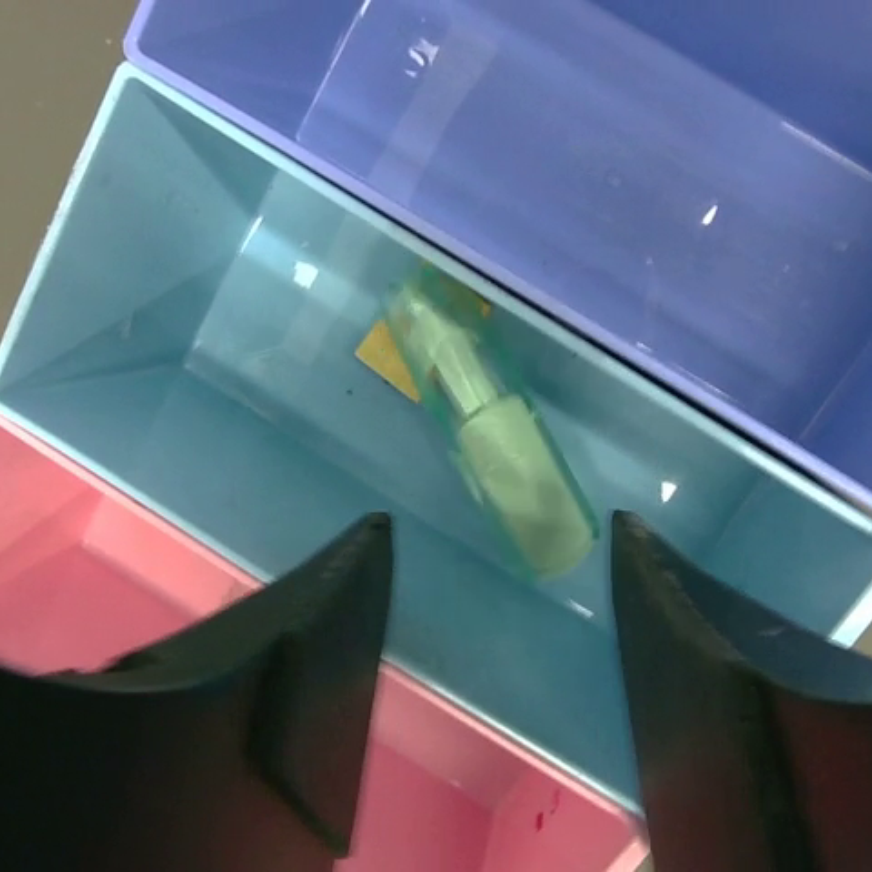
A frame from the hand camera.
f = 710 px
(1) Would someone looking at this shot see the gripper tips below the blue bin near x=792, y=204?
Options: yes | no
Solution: yes
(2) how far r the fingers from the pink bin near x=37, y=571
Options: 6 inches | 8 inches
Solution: 6 inches
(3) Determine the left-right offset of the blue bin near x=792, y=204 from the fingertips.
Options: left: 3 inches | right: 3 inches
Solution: right: 3 inches
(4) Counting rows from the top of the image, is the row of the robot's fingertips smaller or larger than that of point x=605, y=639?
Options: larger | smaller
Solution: smaller
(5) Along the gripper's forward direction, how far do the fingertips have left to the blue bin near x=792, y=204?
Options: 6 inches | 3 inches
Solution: 3 inches
